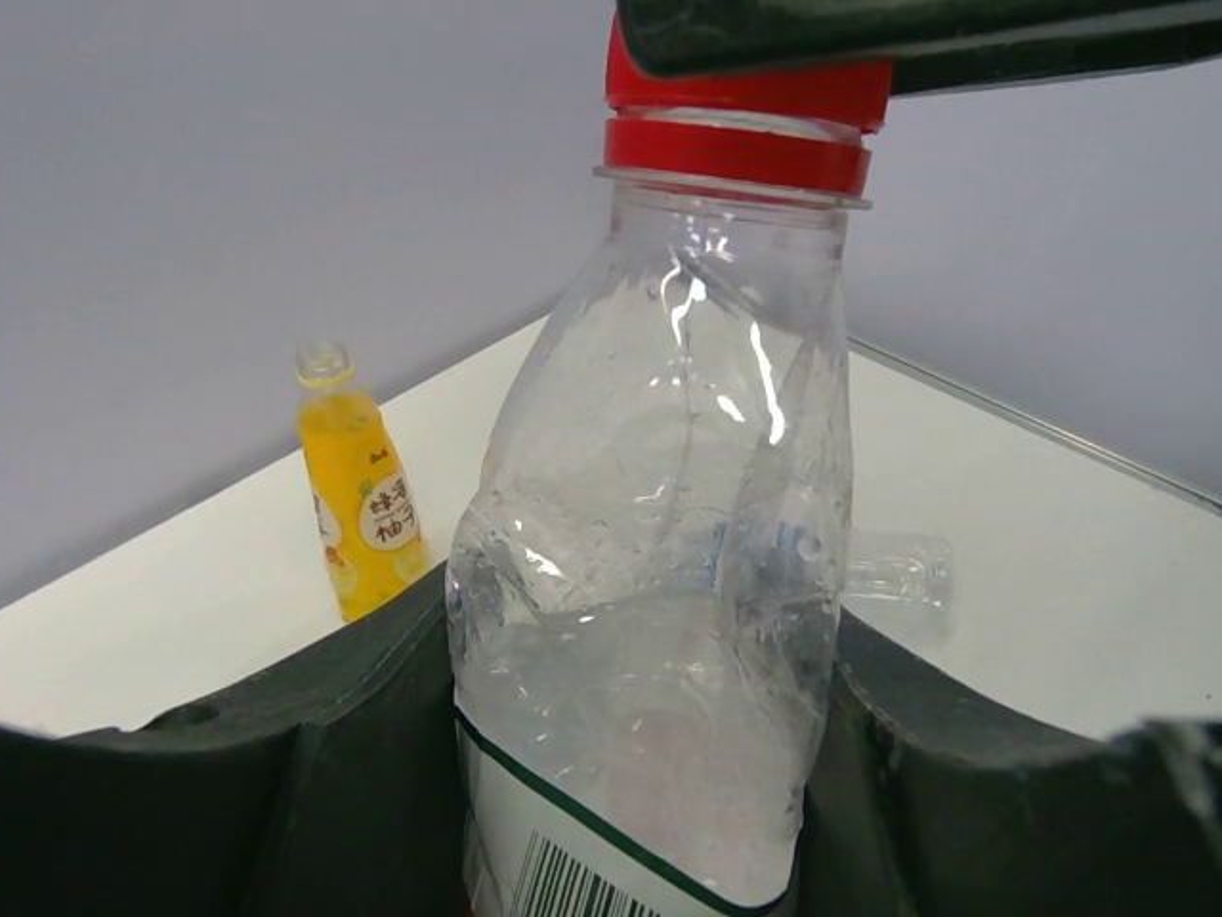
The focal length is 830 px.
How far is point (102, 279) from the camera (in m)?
0.552
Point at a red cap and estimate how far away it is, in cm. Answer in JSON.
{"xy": [821, 94], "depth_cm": 8.5}
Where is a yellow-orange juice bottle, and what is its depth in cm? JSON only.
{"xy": [379, 558], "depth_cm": 52.4}
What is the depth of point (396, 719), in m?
0.087
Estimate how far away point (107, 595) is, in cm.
60.2
